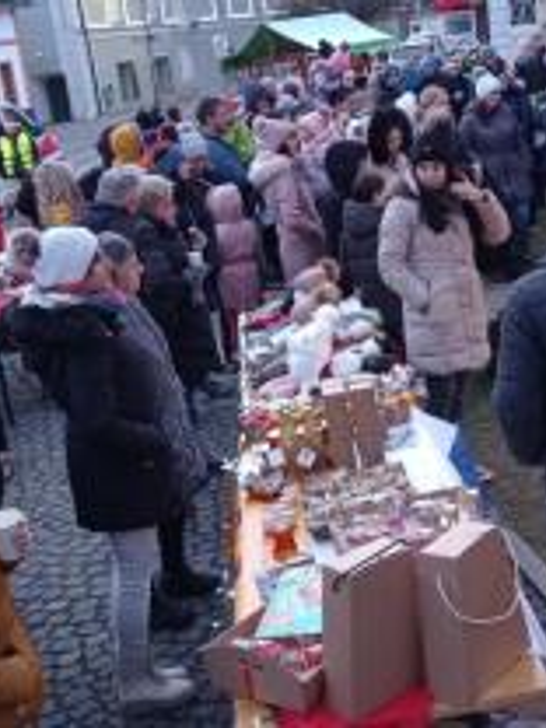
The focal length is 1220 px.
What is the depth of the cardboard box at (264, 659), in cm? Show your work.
Edges: (204, 659), (323, 660)
True span: about 32.6 cm
Apparent span = sqrt((323 - 204)^2 + (660 - 659)^2) = 119 px
Distance from the camera = focal length * true span / apparent span = 1220 * 32.6 / 119 = 334.2 cm
